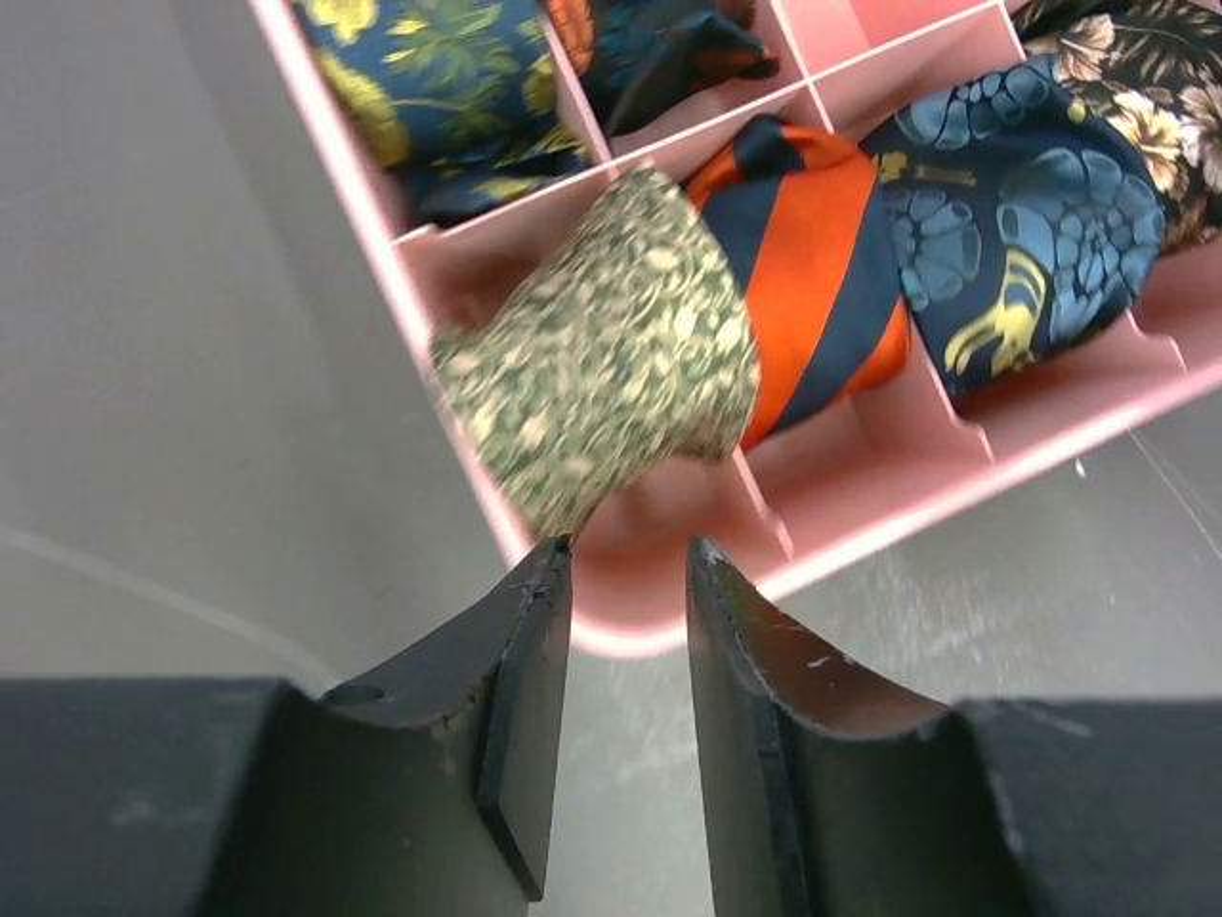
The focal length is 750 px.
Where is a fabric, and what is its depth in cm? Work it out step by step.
Pixel: (787, 199)
Opposite edges: (768, 114), (831, 402)
Size in pixels = sqrt((831 - 768)**2 + (402 - 114)**2) = 295 px
Real size ~ 8.0 cm
Depth = focal length * real size / size in pixels = 750 * 8.0 / 295 = 20.3 cm
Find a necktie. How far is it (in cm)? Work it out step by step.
Pixel: (443, 85)
Opposite edges: (354, 120), (545, 46)
Size in pixels = sqrt((545 - 354)**2 + (120 - 46)**2) = 205 px
Real size ~ 5.3 cm
Depth = focal length * real size / size in pixels = 750 * 5.3 / 205 = 19.4 cm
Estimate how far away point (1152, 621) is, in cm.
28.2
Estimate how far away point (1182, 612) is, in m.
0.28
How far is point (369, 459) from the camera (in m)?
0.26
